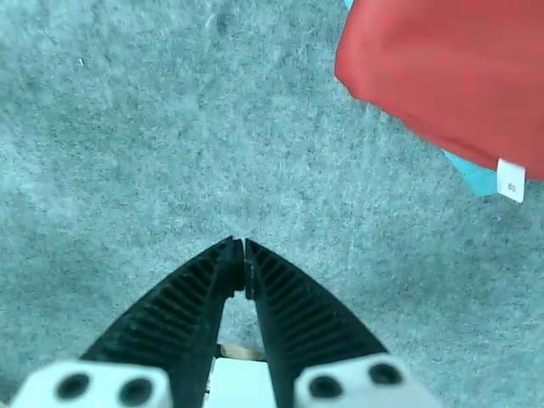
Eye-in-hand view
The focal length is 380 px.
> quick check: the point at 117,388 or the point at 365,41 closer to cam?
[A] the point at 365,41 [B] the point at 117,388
B
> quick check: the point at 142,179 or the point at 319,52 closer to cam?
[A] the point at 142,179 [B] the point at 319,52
B
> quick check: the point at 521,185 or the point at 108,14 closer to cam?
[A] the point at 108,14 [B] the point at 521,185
B
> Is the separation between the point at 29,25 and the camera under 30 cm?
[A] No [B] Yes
B
